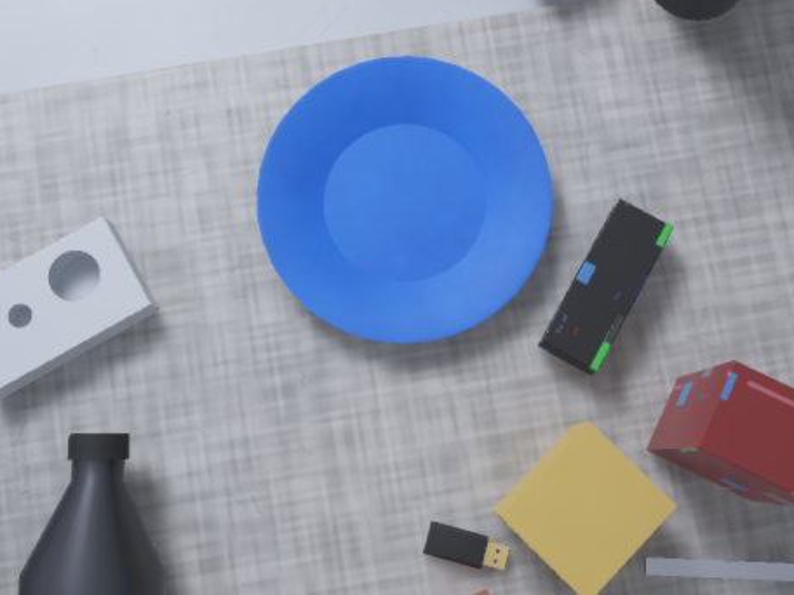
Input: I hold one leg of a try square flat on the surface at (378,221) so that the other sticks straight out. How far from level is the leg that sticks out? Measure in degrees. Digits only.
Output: 90
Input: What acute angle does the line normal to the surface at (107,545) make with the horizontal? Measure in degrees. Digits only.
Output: 52
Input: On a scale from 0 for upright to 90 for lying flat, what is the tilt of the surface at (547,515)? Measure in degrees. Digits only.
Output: 90
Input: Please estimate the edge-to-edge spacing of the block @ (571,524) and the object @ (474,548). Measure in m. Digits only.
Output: 0.008
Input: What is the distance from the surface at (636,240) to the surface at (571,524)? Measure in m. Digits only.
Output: 0.156
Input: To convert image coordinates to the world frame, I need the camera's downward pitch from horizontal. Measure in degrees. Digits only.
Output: 81
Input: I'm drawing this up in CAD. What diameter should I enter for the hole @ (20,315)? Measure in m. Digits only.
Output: 0.013
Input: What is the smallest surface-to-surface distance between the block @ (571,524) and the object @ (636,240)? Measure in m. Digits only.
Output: 0.029
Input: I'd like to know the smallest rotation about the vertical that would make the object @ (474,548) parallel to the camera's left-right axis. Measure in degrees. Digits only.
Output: 15
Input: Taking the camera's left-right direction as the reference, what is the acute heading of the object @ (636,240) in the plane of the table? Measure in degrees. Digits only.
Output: 60
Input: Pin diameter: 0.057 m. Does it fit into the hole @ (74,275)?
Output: nope
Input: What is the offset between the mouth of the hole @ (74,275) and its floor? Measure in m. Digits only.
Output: 0.017
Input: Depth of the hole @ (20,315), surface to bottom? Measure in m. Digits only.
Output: 0.011
